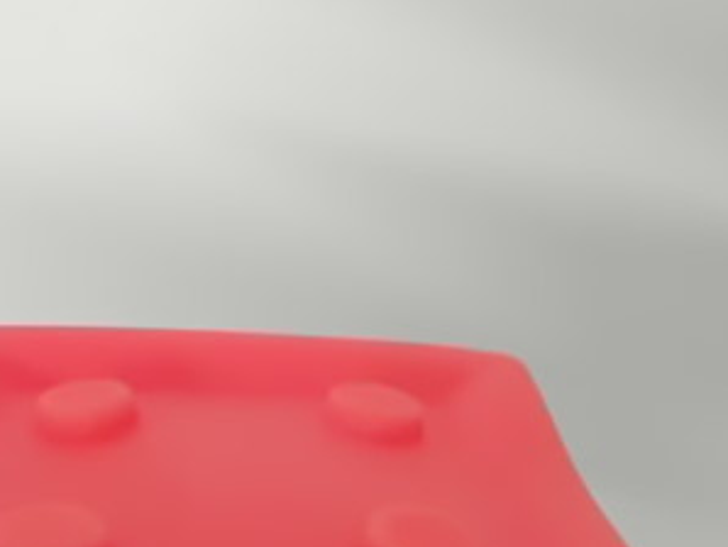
So how far is the spot at (15, 345) from the spot at (472, 25)?
A: 10.8 in
B: 6.5 in
B
Would you say the spot at (516, 352) lies more than 20 in from where the camera is?
A: Yes
B: No
B
Please determine whether the spot at (15, 345) is closer to the camera than the spot at (472, 25).
A: No
B: Yes
B
